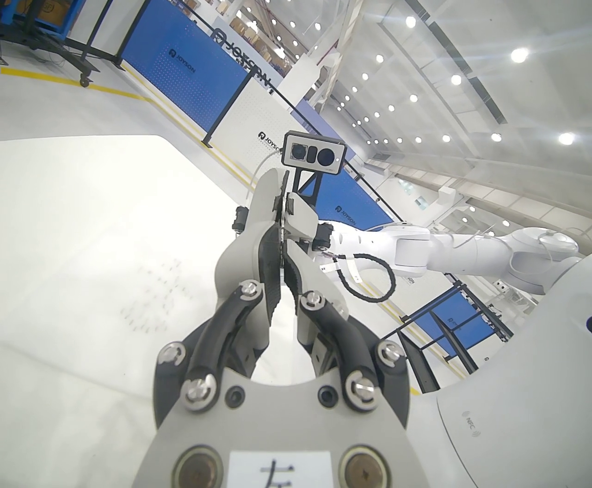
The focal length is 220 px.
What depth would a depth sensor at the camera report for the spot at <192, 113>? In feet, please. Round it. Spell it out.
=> nine feet
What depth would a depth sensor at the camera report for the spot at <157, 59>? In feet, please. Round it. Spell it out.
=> nine feet
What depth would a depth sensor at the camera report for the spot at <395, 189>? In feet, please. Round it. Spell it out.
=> twenty feet
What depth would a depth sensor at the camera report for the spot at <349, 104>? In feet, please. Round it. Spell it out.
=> twenty-one feet
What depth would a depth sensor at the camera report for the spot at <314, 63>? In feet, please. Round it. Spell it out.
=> sixteen feet
